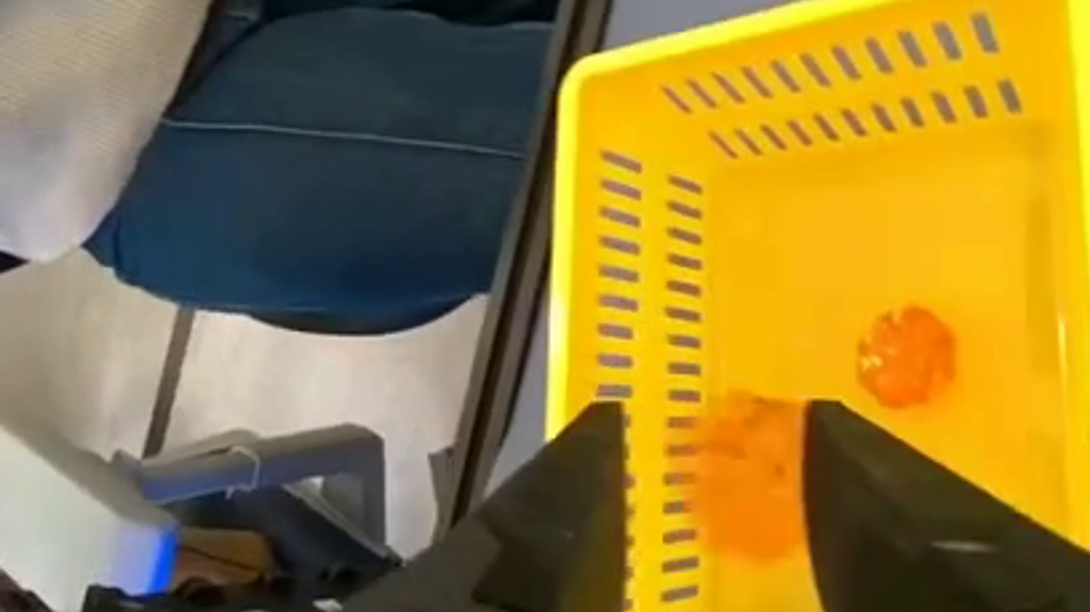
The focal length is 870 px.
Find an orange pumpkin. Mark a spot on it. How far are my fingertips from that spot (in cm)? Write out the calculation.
Where the fingertips would meet: at (720, 447), depth ≈ 10.9 cm
Orange pumpkin: at (754, 474), depth ≈ 21.8 cm
Ahead = object depth - fingertip depth = 21.8 - 10.9 = 10.9 cm
Right of the fingertips ≈ 1.9 cm
Down from the fingertips ≈ 2.5 cm
Total distance = √(ahead² + right² + down²) = √(10.9² + 1.9² + 2.5²) = 11.3 cm
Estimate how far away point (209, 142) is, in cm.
55.2
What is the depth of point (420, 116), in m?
0.55
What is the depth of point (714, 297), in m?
0.23
